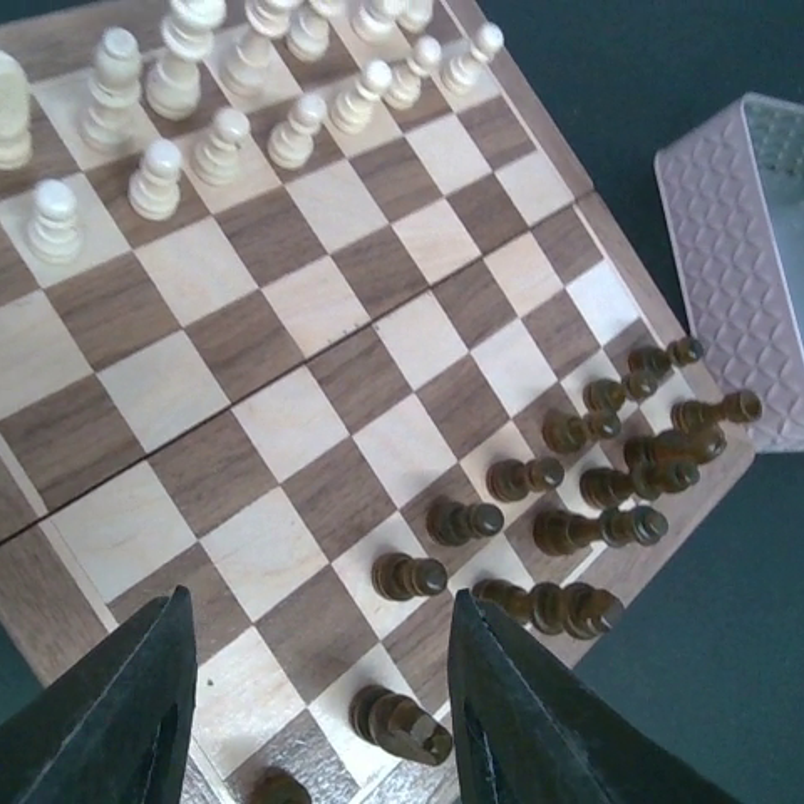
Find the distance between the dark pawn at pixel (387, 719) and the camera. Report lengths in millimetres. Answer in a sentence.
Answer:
The z-distance from the camera to the dark pawn at pixel (387, 719) is 180 millimeters.
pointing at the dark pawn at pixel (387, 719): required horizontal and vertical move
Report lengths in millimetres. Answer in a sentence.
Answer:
The horizontal and vertical correction to target the dark pawn at pixel (387, 719) is 17 millimeters right and 84 millimeters down.
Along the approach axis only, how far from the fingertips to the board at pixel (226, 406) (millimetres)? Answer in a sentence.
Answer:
Ignoring sideways offset, the board at pixel (226, 406) is ahead of the fingertips along the gripper's axis by 114 millimeters.
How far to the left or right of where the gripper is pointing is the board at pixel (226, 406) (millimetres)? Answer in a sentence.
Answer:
Taken left-right from the claw, the board at pixel (226, 406) is located 32 millimeters left.
